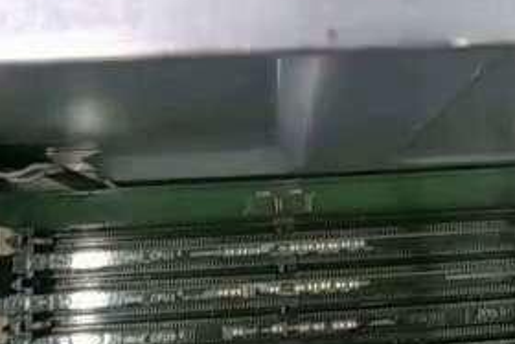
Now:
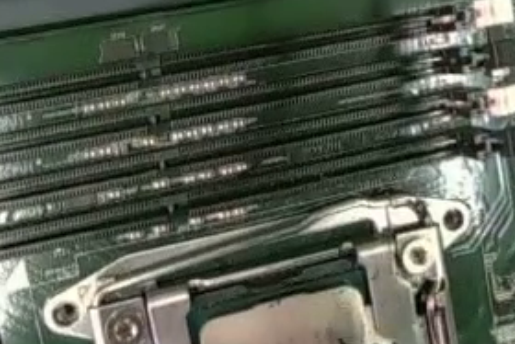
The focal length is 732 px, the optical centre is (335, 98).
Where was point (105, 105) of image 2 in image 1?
[243, 252]
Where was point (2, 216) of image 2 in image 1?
[142, 335]
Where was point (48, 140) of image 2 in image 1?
[191, 275]
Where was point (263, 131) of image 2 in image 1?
[375, 294]
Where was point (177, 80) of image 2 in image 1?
[306, 237]
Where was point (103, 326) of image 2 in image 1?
out of view
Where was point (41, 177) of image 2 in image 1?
[179, 306]
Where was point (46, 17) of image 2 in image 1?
[209, 171]
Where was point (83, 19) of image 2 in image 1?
[237, 176]
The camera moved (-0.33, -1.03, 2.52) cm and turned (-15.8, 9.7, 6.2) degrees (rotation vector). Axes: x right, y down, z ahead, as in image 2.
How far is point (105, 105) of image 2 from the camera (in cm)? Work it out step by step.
Match in image 1: (243, 252)
Lens distortion: small
With the camera's turn undone = (243, 252) rotated by (15.8, -9.7, -6.2) degrees = (123, 65)
Parallax in y = 65 − 105 = -40 px
Pixels from centre = 65 − 98 = -33 px
Depth = (focal length × move down − pixels from centre × move ahead) ÷ parallax = (732 × (-1.03) − (-33) × 2.52) ÷ (-40) = (-753.96 − (-83.16)) ÷ (-40) = -670.8 ÷ (-40) = 16.8 cm
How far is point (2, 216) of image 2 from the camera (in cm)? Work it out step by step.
Match in image 1: (142, 335)
Lens distortion: small
With the camera's turn undone = (142, 335) rotated by (15.8, -9.7, -6.2) degrees = (33, 158)
Parallax in y = 158 − 216 = -58 px
Pixels from centre = 158 − 98 = 60 px
Depth = (focal length × move down − pixels from centre × move ahead) ÷ parallax = (732 × (-1.03) − 60 × 2.52) ÷ (-58) = (-753.96 − 151.2) ÷ (-58) = -905.16 ÷ (-58) = 15.6 cm
